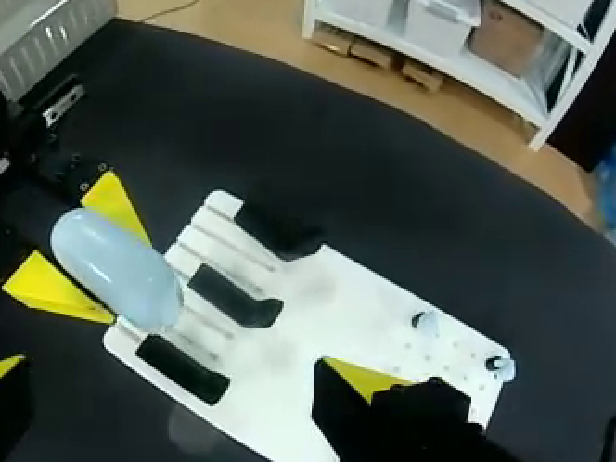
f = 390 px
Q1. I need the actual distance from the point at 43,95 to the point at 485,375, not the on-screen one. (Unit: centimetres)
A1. about 53 cm

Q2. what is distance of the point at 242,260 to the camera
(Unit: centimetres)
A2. about 30 cm

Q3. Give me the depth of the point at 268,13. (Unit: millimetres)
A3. about 1700 mm

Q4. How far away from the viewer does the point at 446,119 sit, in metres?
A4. about 1.51 m

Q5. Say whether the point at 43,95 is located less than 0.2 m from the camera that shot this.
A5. no

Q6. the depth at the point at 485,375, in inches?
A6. about 11 in

